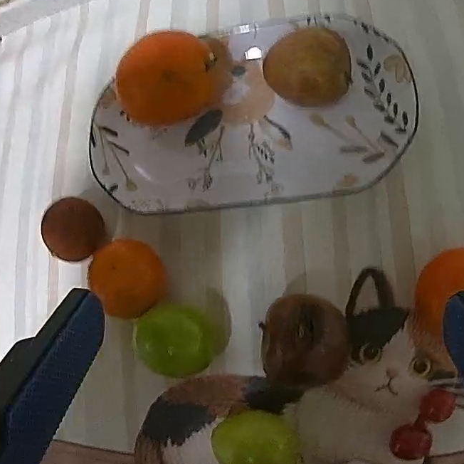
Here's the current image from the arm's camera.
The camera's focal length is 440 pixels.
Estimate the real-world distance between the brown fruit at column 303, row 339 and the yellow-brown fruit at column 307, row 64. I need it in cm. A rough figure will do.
approximately 19cm
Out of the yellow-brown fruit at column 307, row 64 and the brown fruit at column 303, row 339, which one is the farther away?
the yellow-brown fruit
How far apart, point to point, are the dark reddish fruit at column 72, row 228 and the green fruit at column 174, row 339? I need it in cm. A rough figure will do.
approximately 13cm
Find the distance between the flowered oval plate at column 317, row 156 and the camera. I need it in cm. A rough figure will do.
approximately 34cm
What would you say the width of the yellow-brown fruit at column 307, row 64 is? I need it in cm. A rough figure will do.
approximately 7cm
